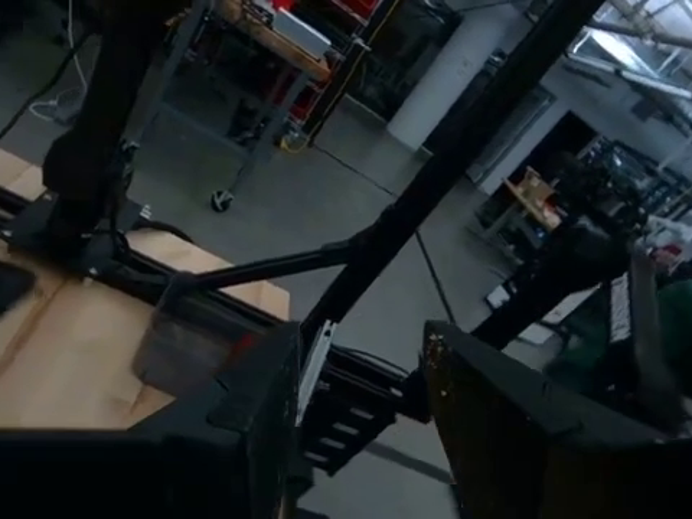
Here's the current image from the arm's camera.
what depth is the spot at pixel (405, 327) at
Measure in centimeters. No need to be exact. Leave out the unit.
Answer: 293
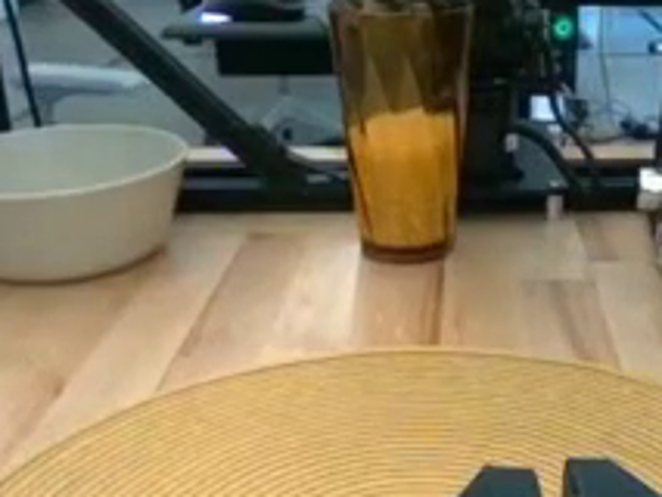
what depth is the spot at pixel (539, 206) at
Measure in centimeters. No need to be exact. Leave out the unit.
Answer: 73
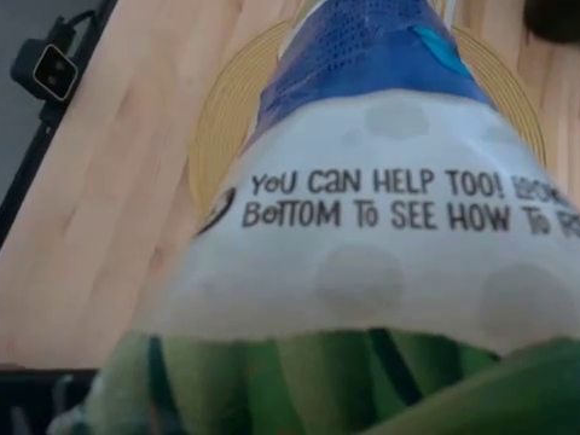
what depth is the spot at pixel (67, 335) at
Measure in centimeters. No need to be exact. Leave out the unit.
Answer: 37
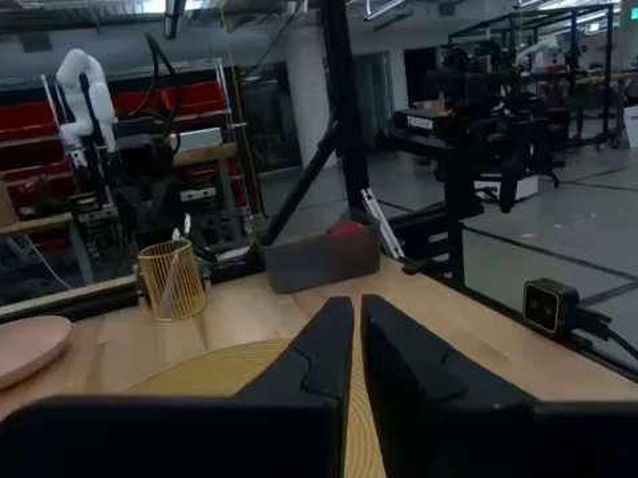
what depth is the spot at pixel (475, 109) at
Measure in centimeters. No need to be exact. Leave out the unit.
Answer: 86
